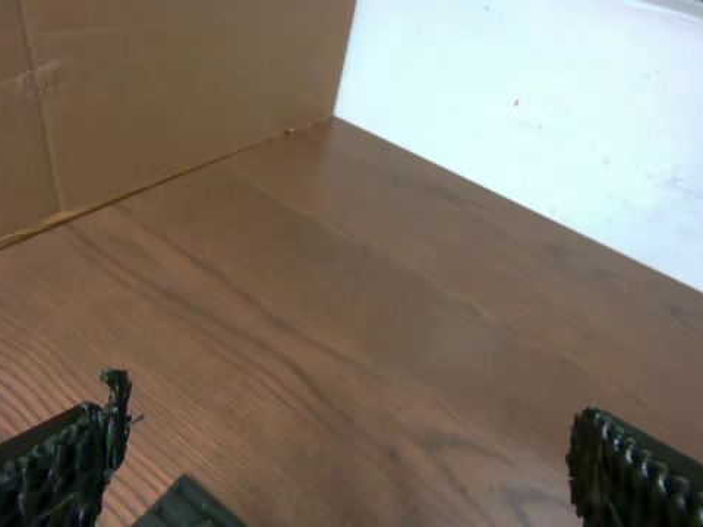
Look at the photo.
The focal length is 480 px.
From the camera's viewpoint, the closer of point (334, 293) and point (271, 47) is point (334, 293).
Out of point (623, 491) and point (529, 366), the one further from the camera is point (529, 366).
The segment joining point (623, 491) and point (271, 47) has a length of 782 mm.
